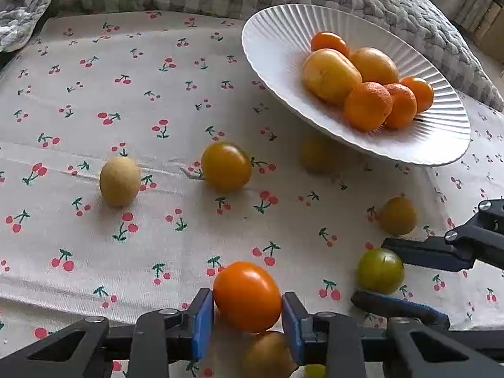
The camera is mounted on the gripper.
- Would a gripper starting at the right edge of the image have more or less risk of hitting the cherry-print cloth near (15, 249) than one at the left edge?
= less
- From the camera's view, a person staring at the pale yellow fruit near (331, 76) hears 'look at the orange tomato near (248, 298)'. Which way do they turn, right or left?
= left
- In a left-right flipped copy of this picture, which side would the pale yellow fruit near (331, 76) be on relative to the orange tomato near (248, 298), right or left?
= left
